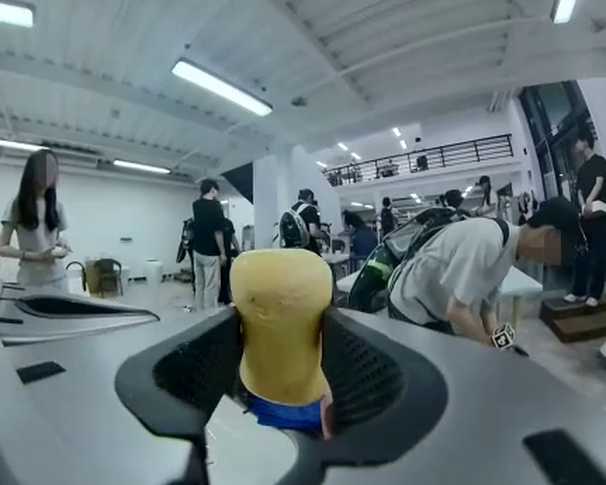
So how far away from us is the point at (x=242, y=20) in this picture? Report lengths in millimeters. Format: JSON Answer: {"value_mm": 1183}
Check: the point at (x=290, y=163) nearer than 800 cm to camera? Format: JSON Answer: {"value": true}
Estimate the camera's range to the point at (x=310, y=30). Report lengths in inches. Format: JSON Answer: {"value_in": 53.8}
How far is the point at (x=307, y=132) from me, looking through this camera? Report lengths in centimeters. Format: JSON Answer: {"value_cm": 319.5}
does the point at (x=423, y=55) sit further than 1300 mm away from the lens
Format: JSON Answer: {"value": true}
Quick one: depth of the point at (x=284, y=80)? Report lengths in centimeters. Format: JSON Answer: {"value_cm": 211.6}
